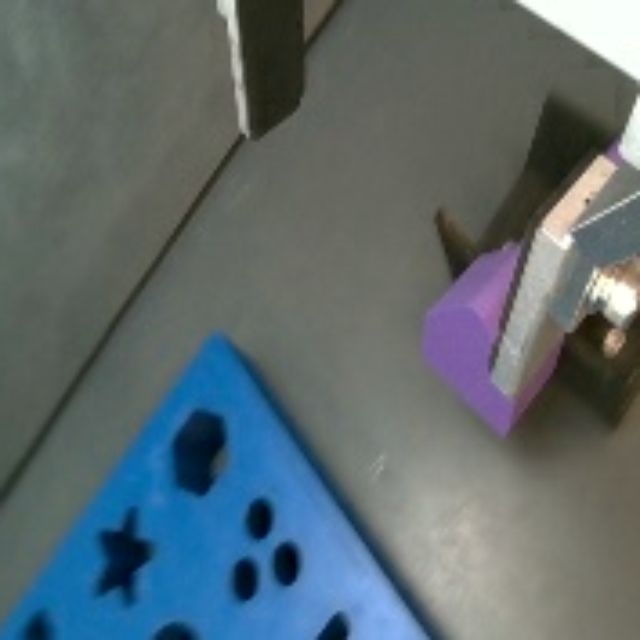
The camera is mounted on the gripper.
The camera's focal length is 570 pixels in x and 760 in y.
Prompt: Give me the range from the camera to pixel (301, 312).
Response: approx. 41.8 centimetres

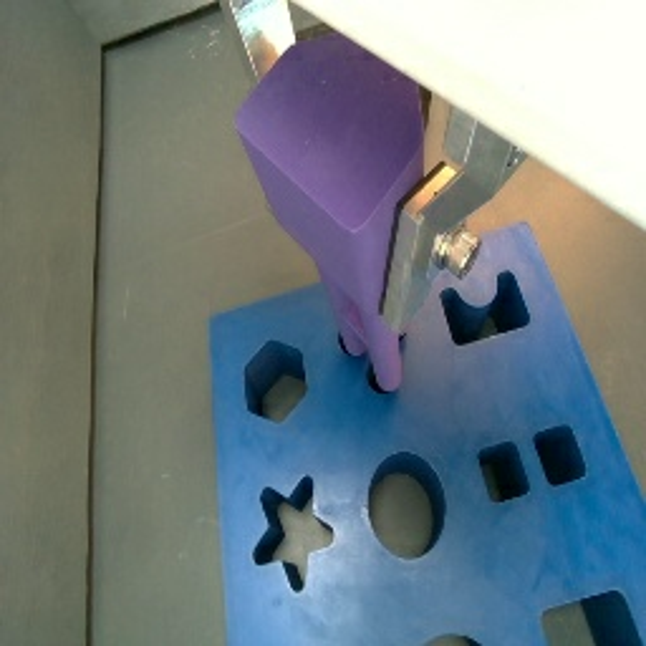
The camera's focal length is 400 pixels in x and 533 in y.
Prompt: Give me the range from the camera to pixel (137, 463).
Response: approx. 30.0 centimetres

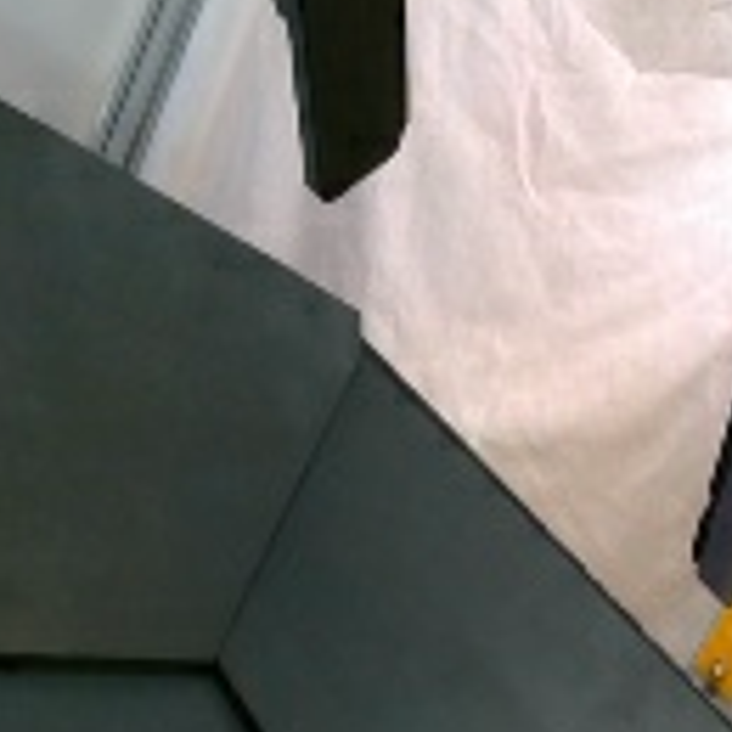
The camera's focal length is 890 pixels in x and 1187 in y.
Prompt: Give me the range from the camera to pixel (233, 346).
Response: approx. 56.6 centimetres

